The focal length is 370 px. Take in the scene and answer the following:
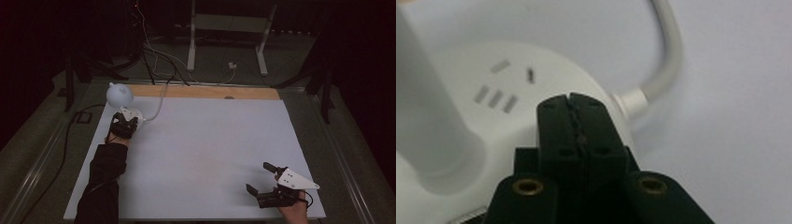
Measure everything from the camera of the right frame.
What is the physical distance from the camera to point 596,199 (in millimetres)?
79

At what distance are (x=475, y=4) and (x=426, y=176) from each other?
131 mm

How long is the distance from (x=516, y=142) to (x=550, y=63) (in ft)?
0.113

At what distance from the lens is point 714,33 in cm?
18.0

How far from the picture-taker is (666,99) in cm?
15.9

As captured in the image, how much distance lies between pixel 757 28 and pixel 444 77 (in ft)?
0.456

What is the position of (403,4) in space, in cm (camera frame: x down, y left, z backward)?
(-6.7, 11.7, -21.3)

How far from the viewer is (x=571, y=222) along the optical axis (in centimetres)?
7.8

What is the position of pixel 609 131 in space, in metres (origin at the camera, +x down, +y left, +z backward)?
(0.004, -0.003, -0.088)

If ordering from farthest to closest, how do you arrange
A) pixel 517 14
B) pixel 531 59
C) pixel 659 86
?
pixel 517 14, pixel 659 86, pixel 531 59

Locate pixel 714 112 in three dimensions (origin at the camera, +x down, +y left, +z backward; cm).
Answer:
(0.0, -4.6, -15.5)

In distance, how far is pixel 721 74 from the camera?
16.6 cm

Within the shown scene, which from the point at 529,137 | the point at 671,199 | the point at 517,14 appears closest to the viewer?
the point at 671,199

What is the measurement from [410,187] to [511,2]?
12.8cm

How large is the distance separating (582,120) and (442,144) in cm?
3.9

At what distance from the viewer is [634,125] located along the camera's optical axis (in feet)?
0.500

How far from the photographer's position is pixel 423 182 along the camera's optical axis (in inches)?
4.16

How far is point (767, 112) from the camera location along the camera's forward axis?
0.153 metres

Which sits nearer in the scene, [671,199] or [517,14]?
[671,199]

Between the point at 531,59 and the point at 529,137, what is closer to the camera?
the point at 529,137

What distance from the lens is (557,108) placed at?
0.098 meters

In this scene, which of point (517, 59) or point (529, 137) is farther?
point (517, 59)

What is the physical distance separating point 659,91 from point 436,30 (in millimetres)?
125
